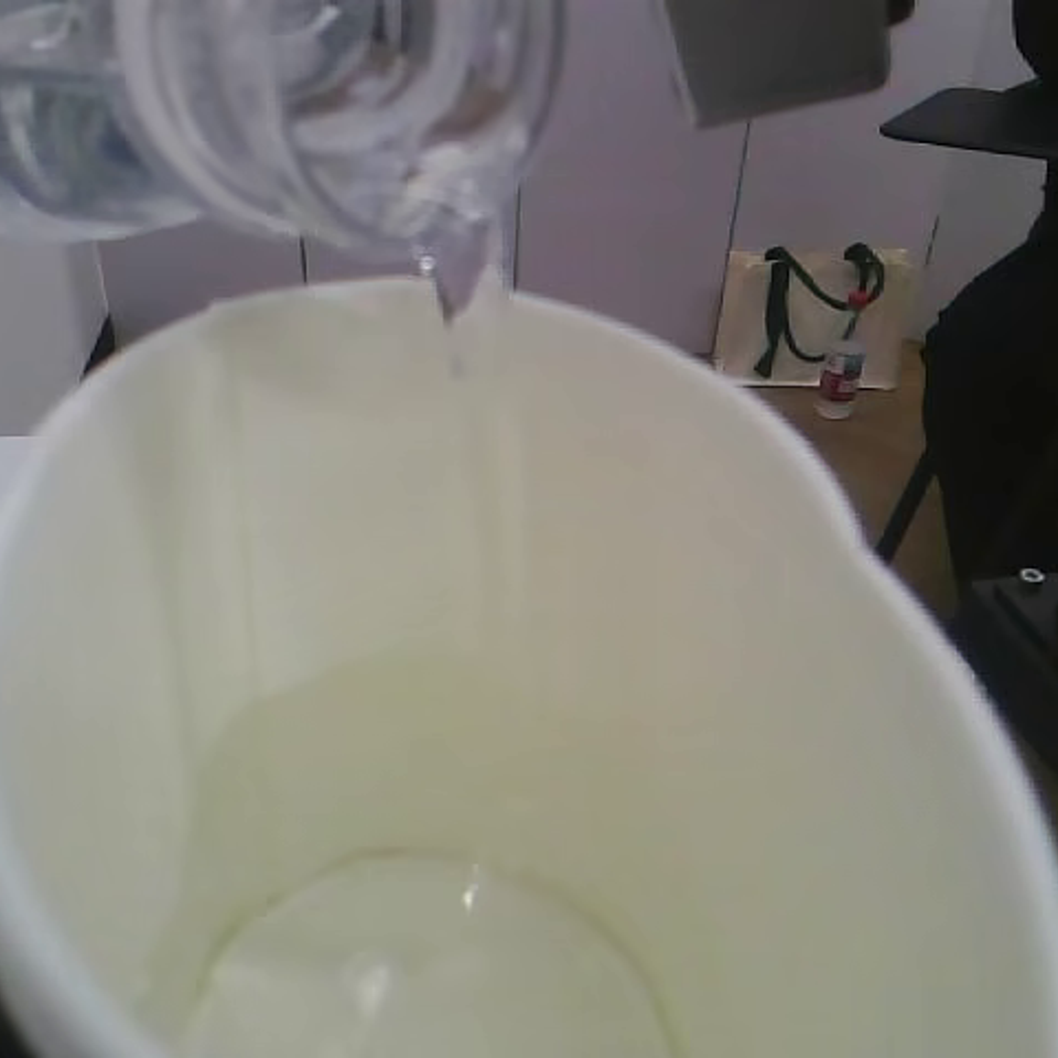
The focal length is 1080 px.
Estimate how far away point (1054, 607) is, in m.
0.330
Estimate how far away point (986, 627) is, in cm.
33.8
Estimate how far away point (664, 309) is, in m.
2.099
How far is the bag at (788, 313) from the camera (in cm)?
193.0
